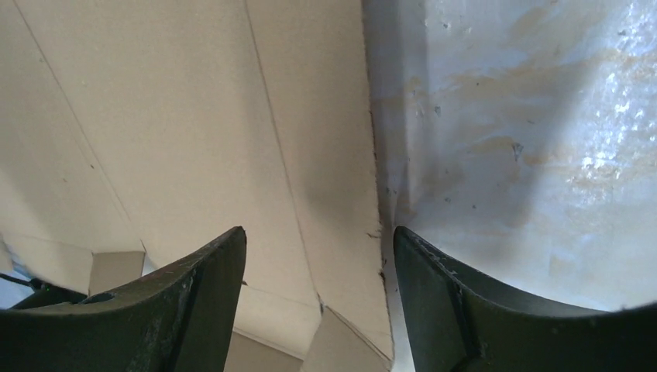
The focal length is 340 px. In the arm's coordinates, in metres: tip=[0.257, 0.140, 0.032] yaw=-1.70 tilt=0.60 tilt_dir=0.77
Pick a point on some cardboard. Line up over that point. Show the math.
Cardboard: at (185, 129)
Where the gripper would land: (338, 213)
Error right in the image: about -0.095 m
Error up in the image: about 0.028 m
Image right, in the arm's axes = (cos(yaw), sin(yaw)) = (cos(-1.70), sin(-1.70)) = (-0.129, -0.992)
Image up, in the arm's axes = (-sin(yaw), cos(yaw)) = (0.992, -0.129)
Move = error right * image right + error up * image up = -0.095 * (-0.129, -0.992) + 0.028 * (0.992, -0.129) = (0.040, 0.091) m
Goal = tip + move = (0.257, 0.140) + (0.040, 0.091) = (0.297, 0.231) m
Distance to move = sqrt(0.040^2 + 0.091^2) = 0.099 m
Lined up before moving (within 0.02 m)? 0.099 >= 0.02, so no
